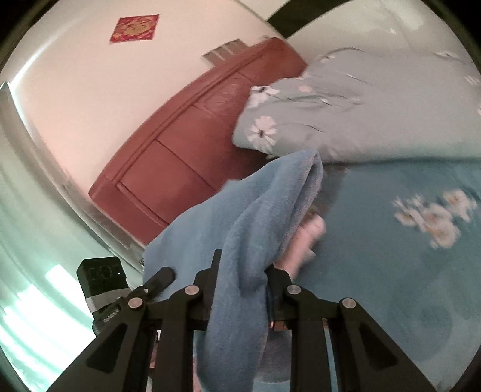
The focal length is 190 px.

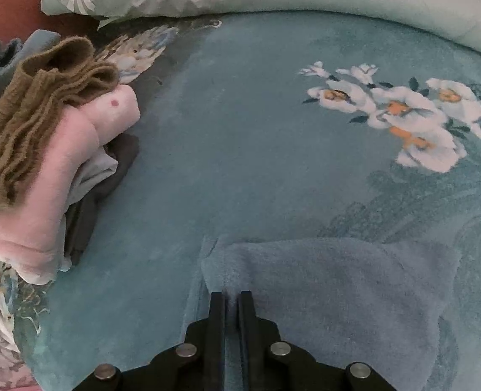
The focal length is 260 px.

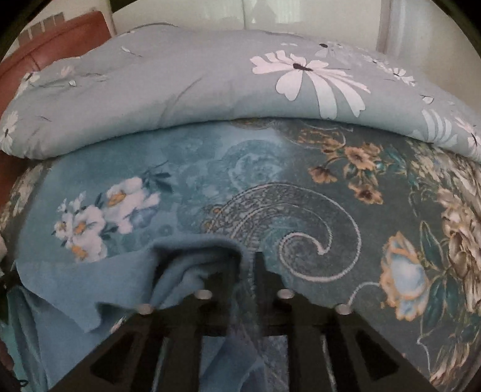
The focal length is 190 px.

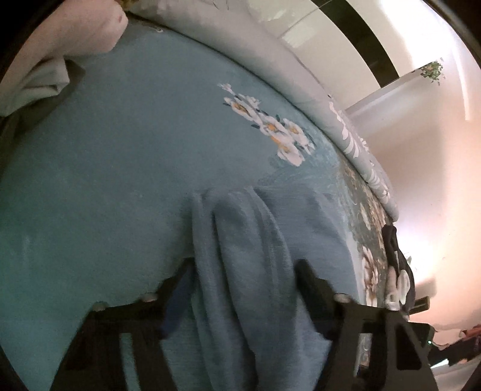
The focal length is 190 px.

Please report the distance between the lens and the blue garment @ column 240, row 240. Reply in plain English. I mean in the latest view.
Estimated at 11.7cm.
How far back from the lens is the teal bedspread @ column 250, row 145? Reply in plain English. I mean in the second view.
I'd estimate 24.8cm.
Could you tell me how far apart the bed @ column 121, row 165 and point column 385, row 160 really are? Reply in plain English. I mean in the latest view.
The distance is about 293.4cm.
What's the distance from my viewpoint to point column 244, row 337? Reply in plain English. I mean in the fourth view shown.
It's about 10.1cm away.
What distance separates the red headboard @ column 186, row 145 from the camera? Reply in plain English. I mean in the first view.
Roughly 82.6cm from the viewpoint.
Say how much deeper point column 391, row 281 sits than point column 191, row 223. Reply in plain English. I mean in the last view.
It's 28.0cm deeper.
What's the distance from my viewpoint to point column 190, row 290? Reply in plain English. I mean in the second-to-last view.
The camera is 14.1cm from point column 190, row 290.
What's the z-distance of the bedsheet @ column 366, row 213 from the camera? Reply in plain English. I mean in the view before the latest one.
I'd say 16.1cm.
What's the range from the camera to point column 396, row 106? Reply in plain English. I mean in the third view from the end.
The depth is 21.5cm.
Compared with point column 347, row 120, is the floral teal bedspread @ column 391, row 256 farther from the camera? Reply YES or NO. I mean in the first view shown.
NO.
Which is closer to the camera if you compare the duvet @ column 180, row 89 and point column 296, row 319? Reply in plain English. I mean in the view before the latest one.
Should be point column 296, row 319.
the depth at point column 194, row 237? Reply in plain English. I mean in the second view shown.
Close to 22.3cm.
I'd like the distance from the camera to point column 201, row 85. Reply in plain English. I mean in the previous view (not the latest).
24.5cm from the camera.
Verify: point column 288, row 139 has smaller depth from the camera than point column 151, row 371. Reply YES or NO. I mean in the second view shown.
NO.
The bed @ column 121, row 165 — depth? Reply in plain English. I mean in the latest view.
Depth: 11.4cm.
